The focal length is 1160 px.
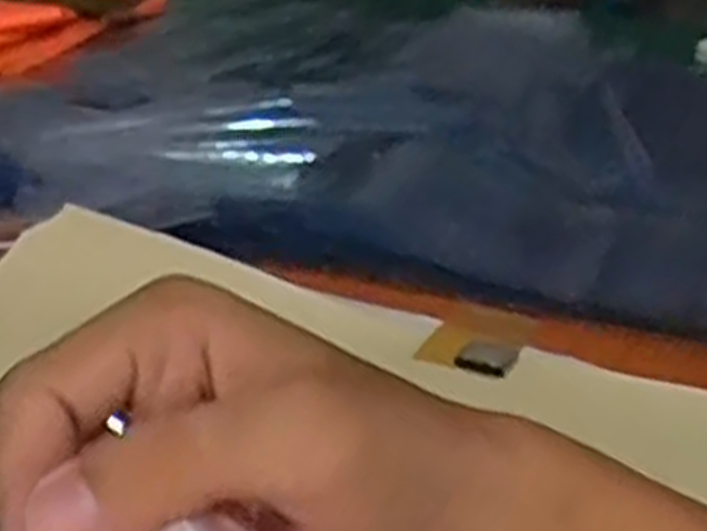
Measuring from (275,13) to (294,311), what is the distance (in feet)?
2.198

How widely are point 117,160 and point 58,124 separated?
6.6 centimetres

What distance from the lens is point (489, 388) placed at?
0.557 metres

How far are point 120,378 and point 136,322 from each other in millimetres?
14

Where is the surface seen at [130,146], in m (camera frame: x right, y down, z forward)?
(-0.138, -0.074, 0.756)

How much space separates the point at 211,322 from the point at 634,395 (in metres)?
0.325

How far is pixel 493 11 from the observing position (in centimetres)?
104.8

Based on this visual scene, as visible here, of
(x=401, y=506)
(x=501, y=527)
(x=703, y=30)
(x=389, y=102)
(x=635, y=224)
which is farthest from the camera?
(x=703, y=30)

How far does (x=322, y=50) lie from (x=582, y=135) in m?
0.352

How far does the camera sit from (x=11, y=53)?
1049mm

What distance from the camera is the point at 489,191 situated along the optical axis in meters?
0.785

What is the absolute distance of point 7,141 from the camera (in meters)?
0.750

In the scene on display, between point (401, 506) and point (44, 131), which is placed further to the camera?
point (44, 131)

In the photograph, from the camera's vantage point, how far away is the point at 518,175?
75.7 centimetres

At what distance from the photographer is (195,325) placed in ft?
0.852

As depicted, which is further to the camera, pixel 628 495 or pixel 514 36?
pixel 514 36

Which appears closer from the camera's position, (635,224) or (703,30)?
(635,224)

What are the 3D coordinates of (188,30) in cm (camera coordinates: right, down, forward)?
(-16.7, -24.0, 124.4)

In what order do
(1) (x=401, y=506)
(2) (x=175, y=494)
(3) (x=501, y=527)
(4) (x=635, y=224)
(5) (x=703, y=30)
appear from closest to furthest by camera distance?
(2) (x=175, y=494) < (1) (x=401, y=506) < (3) (x=501, y=527) < (4) (x=635, y=224) < (5) (x=703, y=30)

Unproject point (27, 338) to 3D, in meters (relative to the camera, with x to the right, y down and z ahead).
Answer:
(-0.158, 0.036, 0.586)

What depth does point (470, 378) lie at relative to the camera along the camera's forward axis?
560mm

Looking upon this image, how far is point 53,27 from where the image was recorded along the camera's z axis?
1.052 m
